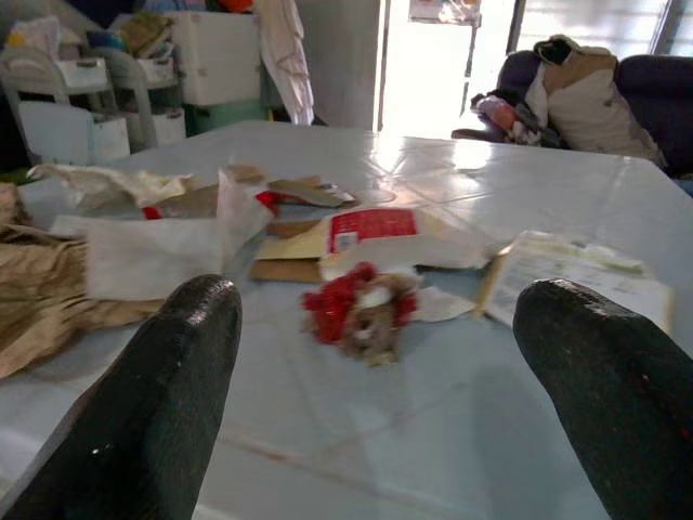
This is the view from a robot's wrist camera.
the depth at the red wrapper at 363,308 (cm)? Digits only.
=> 24.5
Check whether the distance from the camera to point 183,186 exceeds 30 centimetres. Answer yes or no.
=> Yes
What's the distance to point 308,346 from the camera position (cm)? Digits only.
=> 27.1
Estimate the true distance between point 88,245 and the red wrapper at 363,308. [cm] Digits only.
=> 19.5
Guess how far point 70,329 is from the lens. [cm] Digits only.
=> 25.9
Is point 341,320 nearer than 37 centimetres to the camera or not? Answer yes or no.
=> Yes
